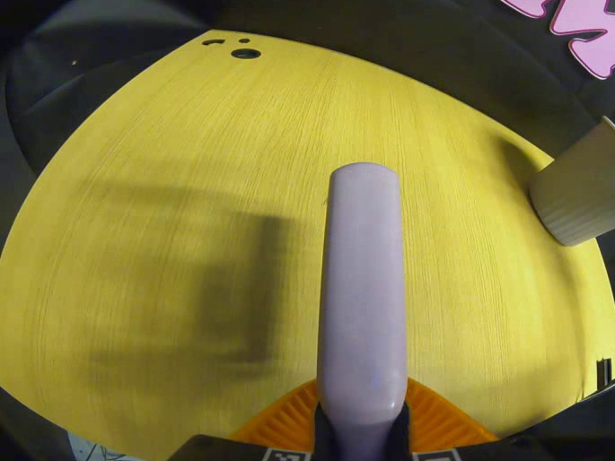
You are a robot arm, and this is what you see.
**Question:** I need to know: is pixel 201,326 nearer the camera than pixel 192,59 is? Yes or no?
**Answer:** Yes

**Question:** depth check: pixel 383,160 beyond pixel 478,318? Yes or no?
**Answer:** Yes

**Question:** Camera distance of pixel 383,178?
**Answer:** 13.9 cm

**Question:** I want to know how far pixel 438,204 is from the camera.
**Answer:** 35.6 cm

**Question:** Checking: how far is pixel 574,340 from my camera right now?
**Answer:** 30.3 cm

